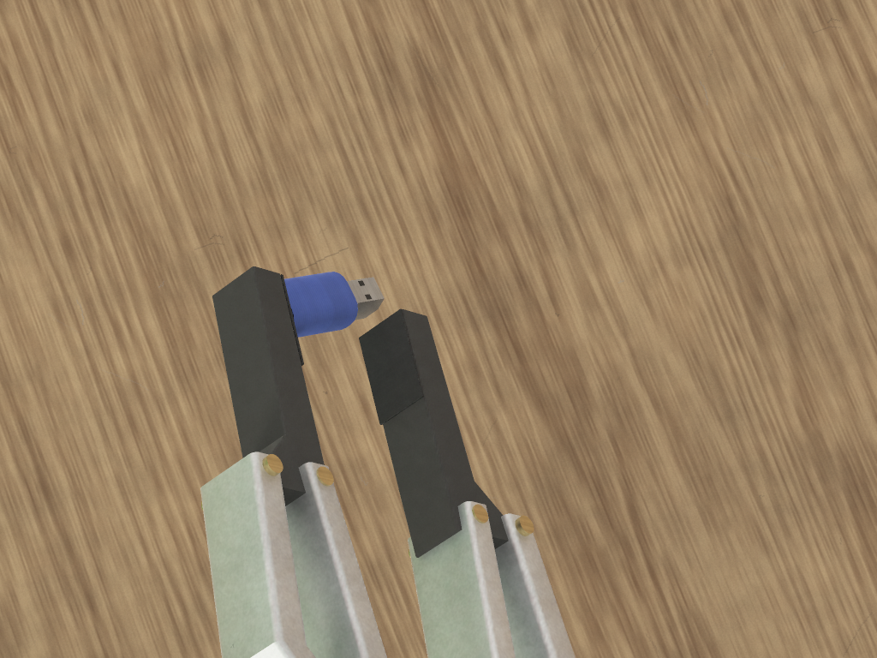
camera-to-plug at pixel (331, 302) distance: 0.88 m
the surface at (821, 292) camera depth: 2.24 m
depth reading for the surface at (607, 625): 2.18 m
Distance (the surface at (699, 590), the surface at (607, 625)): 0.05 m
the surface at (565, 188) depth value: 2.26 m
